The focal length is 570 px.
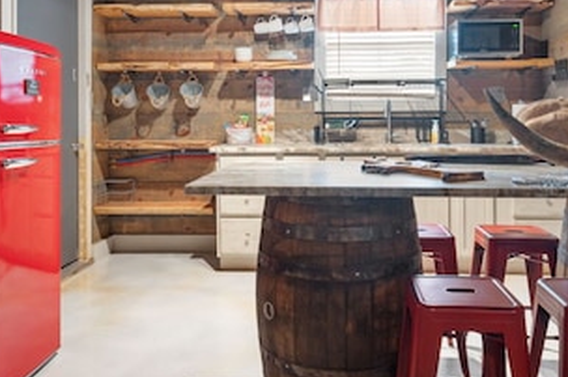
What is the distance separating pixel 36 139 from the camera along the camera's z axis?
2.50 m

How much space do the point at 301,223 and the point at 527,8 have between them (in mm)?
3239

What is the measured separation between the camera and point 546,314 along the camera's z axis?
184 cm

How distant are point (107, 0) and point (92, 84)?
2.54 feet

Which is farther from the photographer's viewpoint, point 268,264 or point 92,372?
point 92,372

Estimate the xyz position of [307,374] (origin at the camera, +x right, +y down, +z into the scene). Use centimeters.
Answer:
(8, 59, 197)

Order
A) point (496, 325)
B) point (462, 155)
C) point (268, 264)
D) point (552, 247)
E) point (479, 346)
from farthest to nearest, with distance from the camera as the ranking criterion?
point (462, 155)
point (479, 346)
point (552, 247)
point (268, 264)
point (496, 325)

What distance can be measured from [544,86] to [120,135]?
3.46m

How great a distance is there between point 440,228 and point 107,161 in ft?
9.87

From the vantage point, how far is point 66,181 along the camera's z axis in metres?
4.05

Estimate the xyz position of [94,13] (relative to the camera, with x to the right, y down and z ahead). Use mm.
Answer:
(-1486, -1378, 4389)

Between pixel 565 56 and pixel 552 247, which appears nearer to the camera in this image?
pixel 552 247

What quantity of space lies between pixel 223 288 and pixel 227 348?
955 millimetres

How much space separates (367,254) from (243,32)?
3.22 meters

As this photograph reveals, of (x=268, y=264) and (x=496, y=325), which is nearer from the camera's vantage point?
(x=496, y=325)

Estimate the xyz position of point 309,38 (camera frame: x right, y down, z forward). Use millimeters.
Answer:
(211, -1248, 4591)

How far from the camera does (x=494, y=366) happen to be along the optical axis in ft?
6.25

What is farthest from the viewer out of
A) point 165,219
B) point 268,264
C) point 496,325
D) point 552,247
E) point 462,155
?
point 165,219

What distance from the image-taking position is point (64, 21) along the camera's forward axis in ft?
13.0

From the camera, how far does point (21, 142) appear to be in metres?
2.37

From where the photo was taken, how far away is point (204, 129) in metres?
4.73

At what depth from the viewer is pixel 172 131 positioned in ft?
15.6

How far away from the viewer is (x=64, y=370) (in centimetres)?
271
